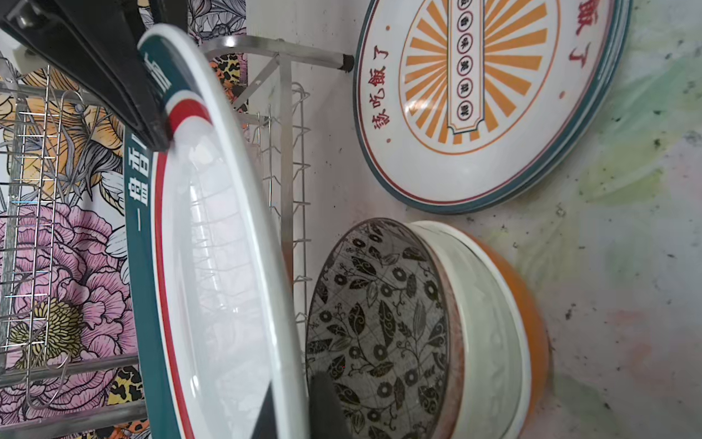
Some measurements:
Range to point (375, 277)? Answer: 25.4 centimeters
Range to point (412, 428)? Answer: 21.2 centimeters
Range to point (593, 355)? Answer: 21.2 centimeters
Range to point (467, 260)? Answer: 18.5 centimeters
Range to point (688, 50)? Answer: 17.6 centimeters
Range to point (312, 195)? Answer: 46.0 centimeters
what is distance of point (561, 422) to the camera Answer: 22.6 centimeters
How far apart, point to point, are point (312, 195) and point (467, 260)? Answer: 29.7 centimeters
